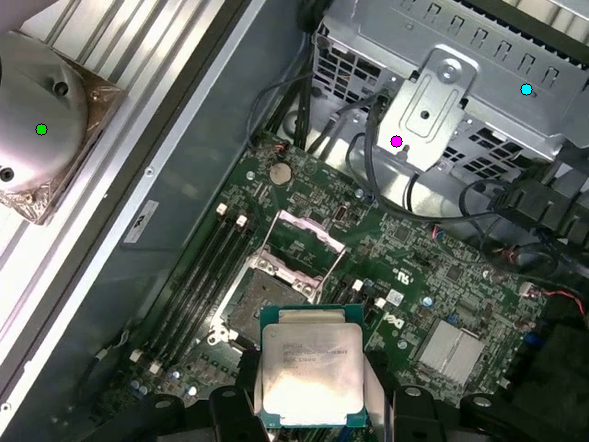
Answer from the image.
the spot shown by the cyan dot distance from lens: 26 cm
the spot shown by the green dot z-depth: 31 cm
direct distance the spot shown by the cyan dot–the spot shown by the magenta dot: 10 cm
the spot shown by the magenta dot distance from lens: 25 cm
